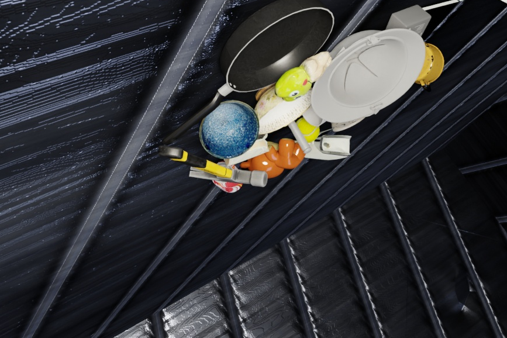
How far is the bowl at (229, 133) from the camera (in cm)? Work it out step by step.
Edge pixels: (199, 129), (259, 129)
True span across the line of sight ≈ 11.2 cm
Apparent span = 259 - 199 = 60 px
Focal length ≈ 540 px
Distance from the camera = focal length × true span / apparent span = 540 × 11.2 / 60 = 100.8 cm
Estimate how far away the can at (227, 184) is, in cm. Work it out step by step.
Edge pixels: (224, 161), (224, 191)
True span across the line of sight ≈ 7.3 cm
Apparent span = 191 - 161 = 30 px
Distance from the camera = focal length × true span / apparent span = 540 × 7.3 / 30 = 131.4 cm
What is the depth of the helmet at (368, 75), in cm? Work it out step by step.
Edge pixels: (314, 110), (422, 39)
True span across the line of sight ≈ 26.5 cm
Apparent span = √((422 - 314)² + (110 - 39)²) = 129 px
Distance from the camera = focal length × true span / apparent span = 540 × 26.5 / 129 = 110.9 cm
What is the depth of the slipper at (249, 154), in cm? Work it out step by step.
Edge pixels: (224, 161), (267, 141)
True span across the line of sight ≈ 10.3 cm
Apparent span = √((267 - 224)² + (161 - 141)²) = 47 px
Distance from the camera = focal length × true span / apparent span = 540 × 10.3 / 47 = 118.3 cm
